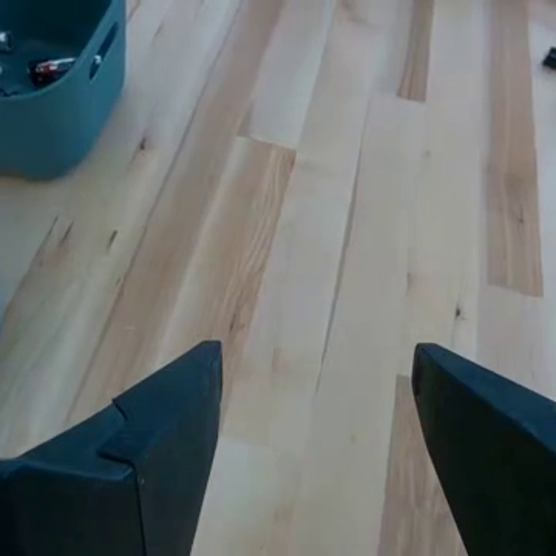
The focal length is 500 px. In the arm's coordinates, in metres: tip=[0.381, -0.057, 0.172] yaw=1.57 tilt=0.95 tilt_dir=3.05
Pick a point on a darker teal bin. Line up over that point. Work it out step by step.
Darker teal bin: at (22, 136)
Going straight down, the gripper lands at: (256, 509)
Gap right in the image ≈ -0.137 m
Gap up in the image ≈ 0.174 m
Image right, in the arm's axes = (cos(yaw), sin(yaw)) = (cos(1.57), sin(1.57)) = (0.001, 1.000)
Image up, in the arm's axes = (-sin(yaw), cos(yaw)) = (-1.000, 0.001)
Move = gap right × image right + gap up × image up = -0.137 × (0.001, 1.000) + 0.174 × (-1.000, 0.001) = (-0.174, -0.137) m
Goal = tip + move = (0.381, -0.057) + (-0.174, -0.137) = (0.207, -0.194) m
Distance to move = √((-0.174)² + (-0.137)²) = 0.221 m
Lined up already (within 0.02 m)? 0.221 ≥ 0.02, so no
